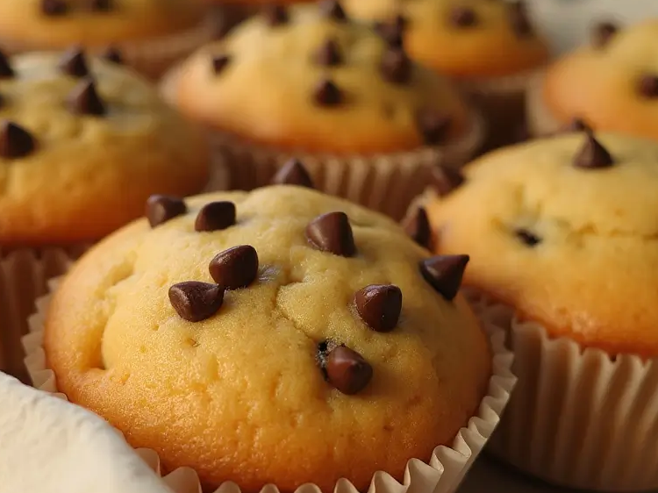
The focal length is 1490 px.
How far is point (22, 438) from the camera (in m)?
0.191
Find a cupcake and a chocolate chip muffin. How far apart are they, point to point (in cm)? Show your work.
Cupcake: at (284, 375), depth ~ 21.7 cm
Chocolate chip muffin: at (325, 105), depth ~ 31.1 cm
Difference in the image plane ~ 5.0 cm
Depth difference = 31.1 - 21.7 = 9.4 cm
Straight-line distance = sqrt(difference in the image plane**2 + depth difference**2) = sqrt(5.0**2 + 9.4**2) = 10.6 cm
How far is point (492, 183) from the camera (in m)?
0.271
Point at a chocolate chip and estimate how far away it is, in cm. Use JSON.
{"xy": [196, 299], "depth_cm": 21.7}
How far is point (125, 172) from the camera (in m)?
0.278
